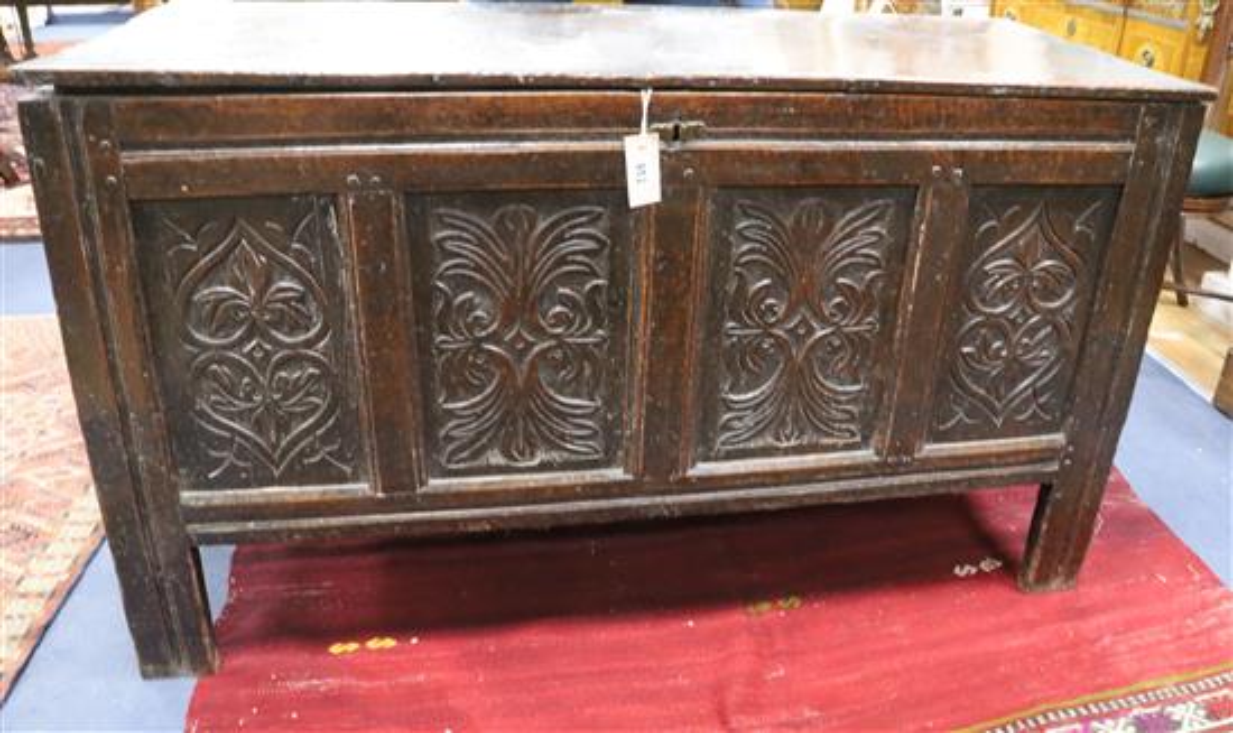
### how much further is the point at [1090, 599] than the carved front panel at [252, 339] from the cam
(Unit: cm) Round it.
Roughly 35 cm

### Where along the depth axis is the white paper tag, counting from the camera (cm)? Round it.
Roughly 174 cm

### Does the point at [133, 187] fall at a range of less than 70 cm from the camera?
No

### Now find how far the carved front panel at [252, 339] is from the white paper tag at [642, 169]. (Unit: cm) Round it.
Roughly 48 cm

